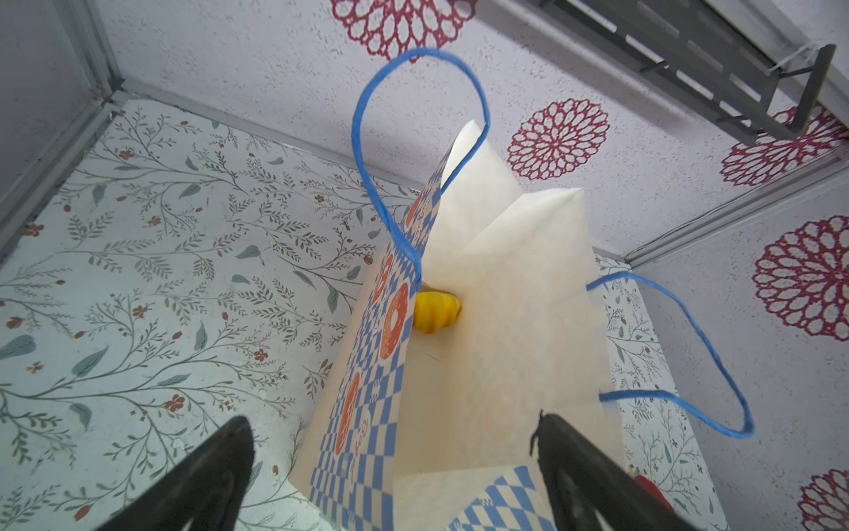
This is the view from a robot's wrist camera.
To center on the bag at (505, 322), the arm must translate right.
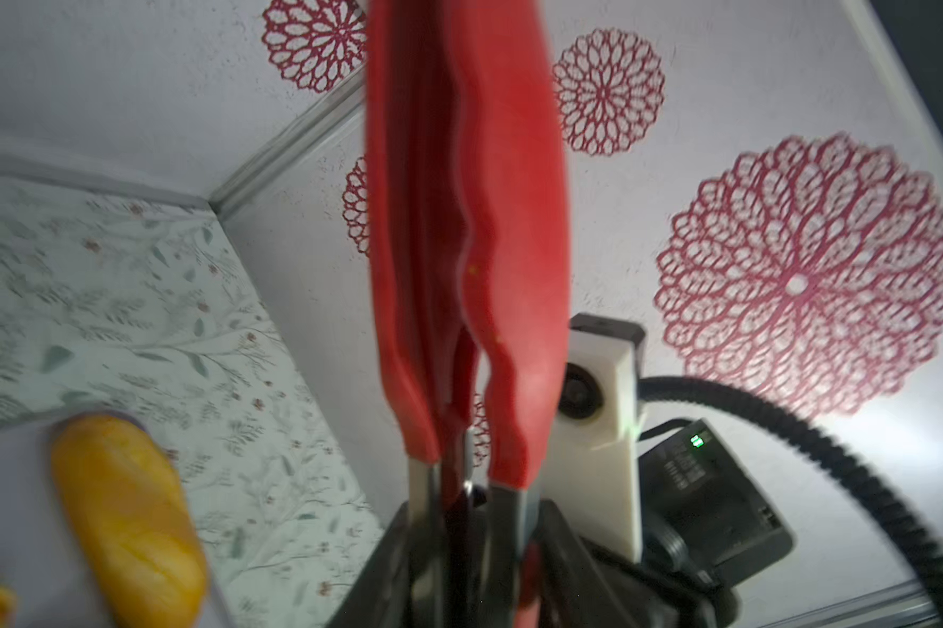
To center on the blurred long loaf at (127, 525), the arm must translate left.
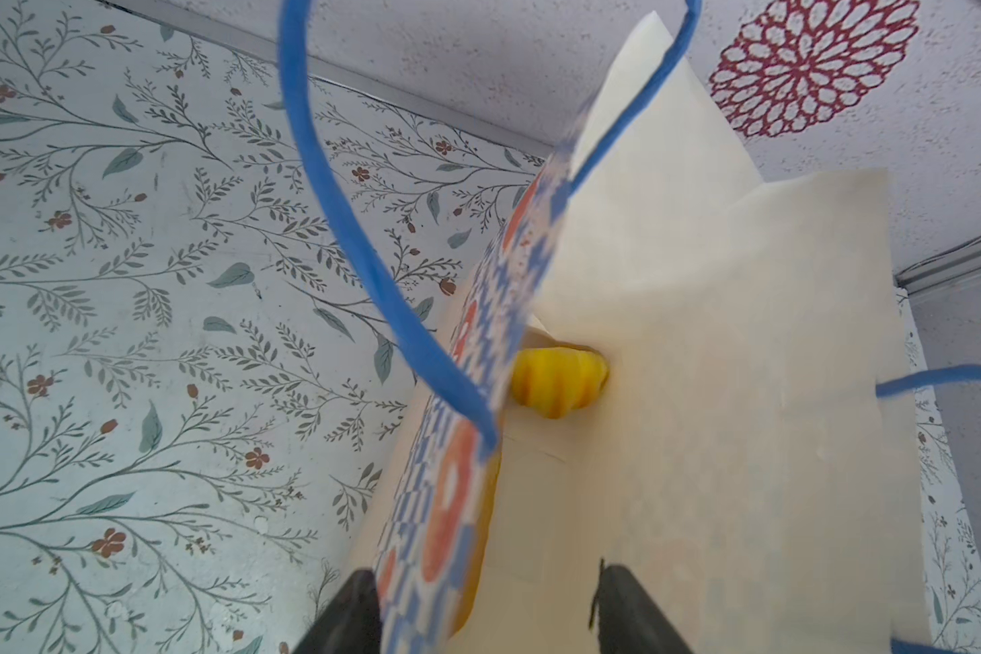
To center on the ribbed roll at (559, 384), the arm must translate right.
